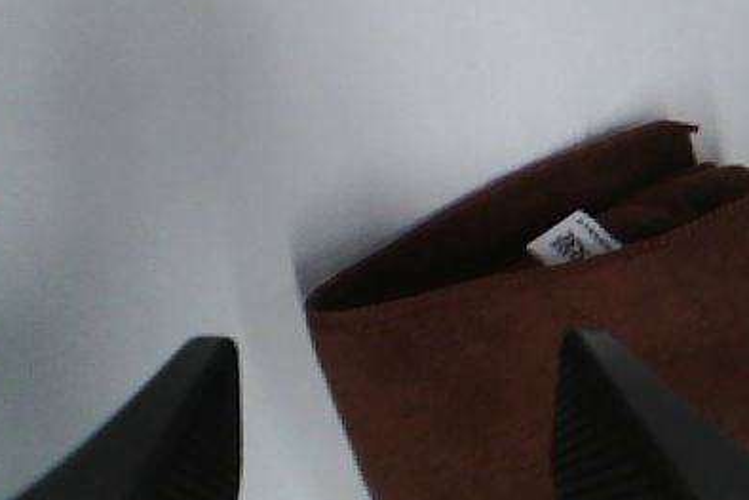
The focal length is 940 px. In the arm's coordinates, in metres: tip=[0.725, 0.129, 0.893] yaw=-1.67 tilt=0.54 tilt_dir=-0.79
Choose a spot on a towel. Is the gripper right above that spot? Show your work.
Towel: pixel (472, 396)
Where the gripper would land: (178, 282)
Error right in the picture ≈ 0.069 m
Error up in the picture ≈ -0.026 m
Picture right, in the arm's axes = (cos(yaw), sin(yaw)) = (cos(-1.67), sin(-1.67)) = (-0.099, -0.995)
Picture up, in the arm's axes = (-sin(yaw), cos(yaw)) = (0.995, -0.099)
Move = error right × picture right + error up × picture up = 0.069 × (-0.099, -0.995) + (-0.026) × (0.995, -0.099) = (-0.033, -0.066) m
Goal = tip + move = (0.725, 0.129) + (-0.033, -0.066) = (0.692, 0.063) m
Length of the move = √((-0.033)² + (-0.066)²) = 0.074 m
Lined up (within 0.02 m)? 0.074 ≥ 0.02, so no
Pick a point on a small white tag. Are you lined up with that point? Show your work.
Small white tag: pixel (565, 240)
Where the gripper would land: (178, 282)
Error right in the picture ≈ 0.121 m
Error up in the picture ≈ 0.013 m
Picture right, in the arm's axes = (cos(yaw), sin(yaw)) = (cos(-1.67), sin(-1.67)) = (-0.099, -0.995)
Picture up, in the arm's axes = (-sin(yaw), cos(yaw)) = (0.995, -0.099)
Move = error right × picture right + error up × picture up = 0.121 × (-0.099, -0.995) + 0.013 × (0.995, -0.099) = (0.001, -0.122) m
Goal = tip + move = (0.725, 0.129) + (0.001, -0.122) = (0.726, 0.007) m
Length of the move = √(0.001² + (-0.122)²) = 0.122 m
Lined up (within 0.02 m)? 0.122 ≥ 0.02, so no
